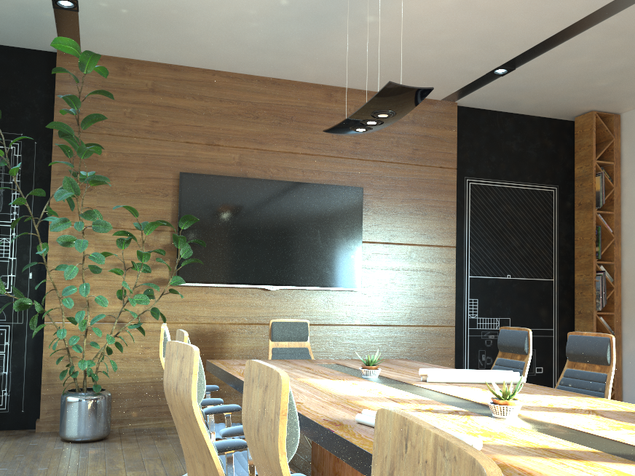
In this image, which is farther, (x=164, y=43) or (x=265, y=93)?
(x=265, y=93)

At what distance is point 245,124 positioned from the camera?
22.8ft

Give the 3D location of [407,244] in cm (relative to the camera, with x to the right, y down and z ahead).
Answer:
(104, 8, 745)

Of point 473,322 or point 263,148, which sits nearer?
point 263,148

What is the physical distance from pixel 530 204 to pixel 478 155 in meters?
0.94

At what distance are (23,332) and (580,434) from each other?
5.31 meters

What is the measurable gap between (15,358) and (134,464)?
2.00 m

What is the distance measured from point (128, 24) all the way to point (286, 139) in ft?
6.66

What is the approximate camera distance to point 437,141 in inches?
303

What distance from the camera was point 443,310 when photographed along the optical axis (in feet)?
24.7

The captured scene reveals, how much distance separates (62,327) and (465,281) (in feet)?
15.0

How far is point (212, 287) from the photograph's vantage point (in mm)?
6673

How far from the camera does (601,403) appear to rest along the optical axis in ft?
10.8

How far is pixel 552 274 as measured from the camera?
8.18m

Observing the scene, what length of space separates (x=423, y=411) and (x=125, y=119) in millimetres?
4793

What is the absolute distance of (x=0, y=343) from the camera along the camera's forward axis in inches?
239

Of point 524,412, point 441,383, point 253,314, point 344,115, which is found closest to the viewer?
point 524,412

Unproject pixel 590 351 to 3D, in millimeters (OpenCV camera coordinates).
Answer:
(1825, 763, 4314)

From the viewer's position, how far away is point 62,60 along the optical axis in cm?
639

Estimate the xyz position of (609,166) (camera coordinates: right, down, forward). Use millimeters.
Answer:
(3621, -885, 8088)

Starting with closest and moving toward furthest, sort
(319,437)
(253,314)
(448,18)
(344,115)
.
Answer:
(319,437) < (448,18) < (253,314) < (344,115)

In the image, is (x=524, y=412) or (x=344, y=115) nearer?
(x=524, y=412)

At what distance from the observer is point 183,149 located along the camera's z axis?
670 cm
